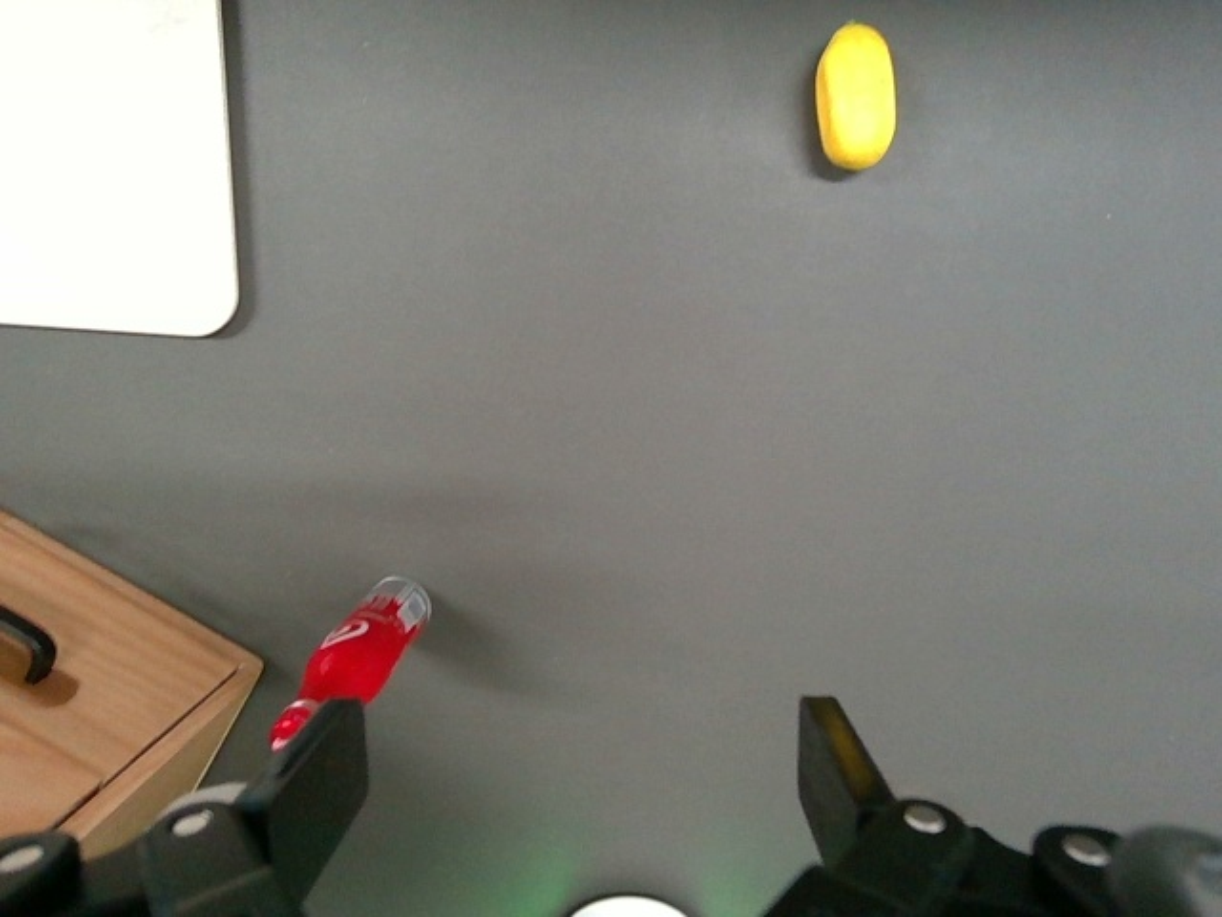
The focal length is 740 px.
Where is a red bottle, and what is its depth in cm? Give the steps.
Pixel: (358, 654)
Opposite edges: (320, 648), (379, 693)
Apparent size = sqrt((379 - 320)**2 + (693 - 648)**2) = 74 px
True size ~ 5.0 cm
Depth = focal length * true size / apparent size = 740 * 5.0 / 74 = 50.0 cm
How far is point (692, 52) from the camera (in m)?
0.493
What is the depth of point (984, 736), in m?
0.613
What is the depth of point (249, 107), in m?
0.510
